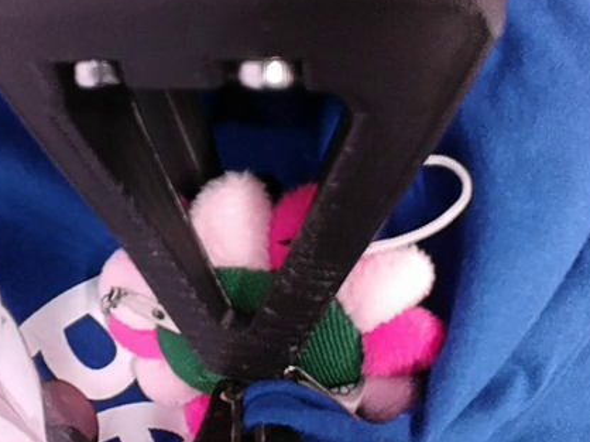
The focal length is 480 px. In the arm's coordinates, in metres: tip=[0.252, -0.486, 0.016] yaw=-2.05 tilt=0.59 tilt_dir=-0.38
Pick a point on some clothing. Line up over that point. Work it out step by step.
Clothing: pixel (589, 175)
Going straight down, the gripper lands at: (247, 403)
Gap right in the image ≈ 0.076 m
Gap up in the image ≈ 0.046 m
Image right, in the arm's axes = (cos(yaw), sin(yaw)) = (cos(-2.05), sin(-2.05)) = (-0.461, -0.887)
Image up, in the arm's axes = (-sin(yaw), cos(yaw)) = (0.887, -0.461)
Move = gap right × image right + gap up × image up = 0.076 × (-0.461, -0.887) + 0.046 × (0.887, -0.461) = (0.006, -0.089) m
New position = tip + move = (0.252, -0.486) + (0.006, -0.089) = (0.258, -0.575) m
Distance to move = √(0.006² + (-0.089)²) = 0.089 m
Lined up already (within 0.02 m)? 0.089 ≥ 0.02, so no
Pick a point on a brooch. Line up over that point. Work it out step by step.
Brooch: pixel (391, 297)
Going straight down, the gripper lands at: (247, 403)
Gap right in the image ≈ 0.026 m
Gap up in the image ≈ 0.025 m
Image right, in the arm's axes = (cos(yaw), sin(yaw)) = (cos(-2.05), sin(-2.05)) = (-0.461, -0.887)
Image up, in the arm's axes = (-sin(yaw), cos(yaw)) = (0.887, -0.461)
Move = gap right × image right + gap up × image up = 0.026 × (-0.461, -0.887) + 0.025 × (0.887, -0.461) = (0.010, -0.035) m
New position = tip + move = (0.252, -0.486) + (0.010, -0.035) = (0.262, -0.521) m
Distance to move = √(0.010² + (-0.035)²) = 0.036 m
Lined up already (within 0.02 m)? 0.036 ≥ 0.02, so no
